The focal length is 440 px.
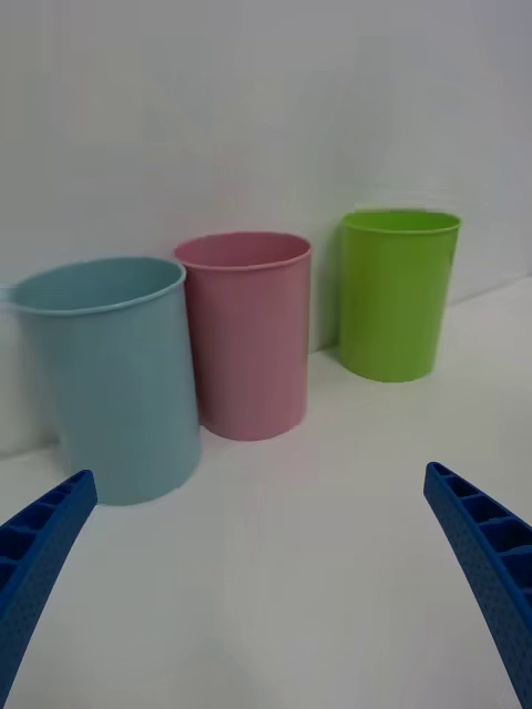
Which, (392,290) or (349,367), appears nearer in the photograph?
(392,290)

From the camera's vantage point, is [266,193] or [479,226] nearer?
[266,193]

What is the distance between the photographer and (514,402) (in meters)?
0.592

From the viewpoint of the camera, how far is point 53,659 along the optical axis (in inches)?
12.82

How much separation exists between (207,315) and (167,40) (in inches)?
11.47

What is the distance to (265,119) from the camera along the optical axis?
0.536 metres

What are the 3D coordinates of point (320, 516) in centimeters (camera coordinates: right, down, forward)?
(5.7, 16.0, 43.5)

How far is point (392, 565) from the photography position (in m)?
0.383

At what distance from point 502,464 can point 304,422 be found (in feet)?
0.771

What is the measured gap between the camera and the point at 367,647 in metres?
0.324

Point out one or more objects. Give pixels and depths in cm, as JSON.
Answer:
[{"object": "light blue bin", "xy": [110, 377], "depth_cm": 37.9}, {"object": "pink bin", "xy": [249, 334], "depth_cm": 47.0}]

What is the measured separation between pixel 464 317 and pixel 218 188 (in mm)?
563

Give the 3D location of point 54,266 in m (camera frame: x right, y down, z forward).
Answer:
(-0.233, -0.101, 0.481)

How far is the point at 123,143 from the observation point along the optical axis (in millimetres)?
469

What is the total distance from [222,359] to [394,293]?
25.6 centimetres

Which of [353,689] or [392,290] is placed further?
[392,290]

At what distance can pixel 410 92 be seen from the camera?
628 mm

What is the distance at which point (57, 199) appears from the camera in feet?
1.501
